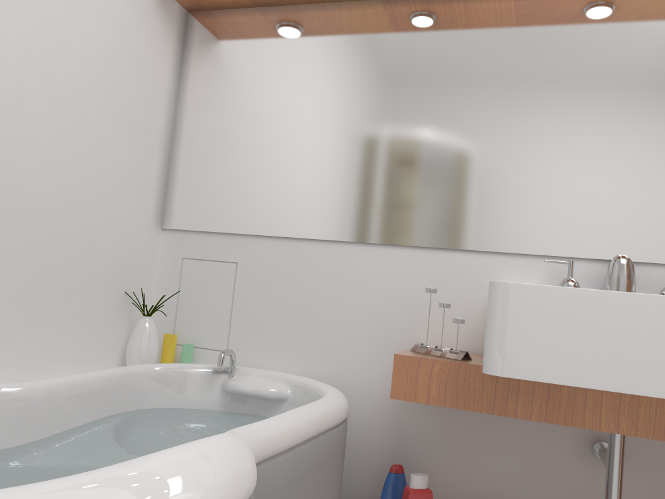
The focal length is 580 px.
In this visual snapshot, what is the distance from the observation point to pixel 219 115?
2.23 m

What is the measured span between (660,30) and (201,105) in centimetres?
161

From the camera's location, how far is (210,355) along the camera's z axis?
2.15 metres

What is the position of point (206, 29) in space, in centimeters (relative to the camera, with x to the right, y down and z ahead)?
(-50, -88, 229)

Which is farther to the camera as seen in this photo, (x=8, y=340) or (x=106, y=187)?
(x=106, y=187)

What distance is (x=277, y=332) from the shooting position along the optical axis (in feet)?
6.82

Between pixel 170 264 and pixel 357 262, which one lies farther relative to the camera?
pixel 170 264

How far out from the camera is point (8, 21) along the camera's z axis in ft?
5.05

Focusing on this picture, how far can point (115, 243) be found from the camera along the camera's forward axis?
201 centimetres

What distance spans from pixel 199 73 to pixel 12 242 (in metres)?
1.02

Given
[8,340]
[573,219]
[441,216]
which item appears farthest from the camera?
[441,216]

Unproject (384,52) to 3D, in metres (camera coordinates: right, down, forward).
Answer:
(0.18, -0.70, 2.06)

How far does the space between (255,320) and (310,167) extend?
0.59 metres

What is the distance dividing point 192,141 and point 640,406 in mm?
1752

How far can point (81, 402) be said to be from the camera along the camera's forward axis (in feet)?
5.08

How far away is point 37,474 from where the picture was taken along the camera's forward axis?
3.82 ft

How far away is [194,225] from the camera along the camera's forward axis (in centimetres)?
222

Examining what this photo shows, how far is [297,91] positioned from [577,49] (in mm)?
966

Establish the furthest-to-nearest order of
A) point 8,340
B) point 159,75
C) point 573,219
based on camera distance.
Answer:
1. point 159,75
2. point 573,219
3. point 8,340

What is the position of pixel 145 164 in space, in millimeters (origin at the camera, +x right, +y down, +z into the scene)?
(-695, -315, 2138)

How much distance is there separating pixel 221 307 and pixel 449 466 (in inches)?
38.5

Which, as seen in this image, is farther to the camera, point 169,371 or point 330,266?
point 330,266

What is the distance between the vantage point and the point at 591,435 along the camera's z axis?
1.74m
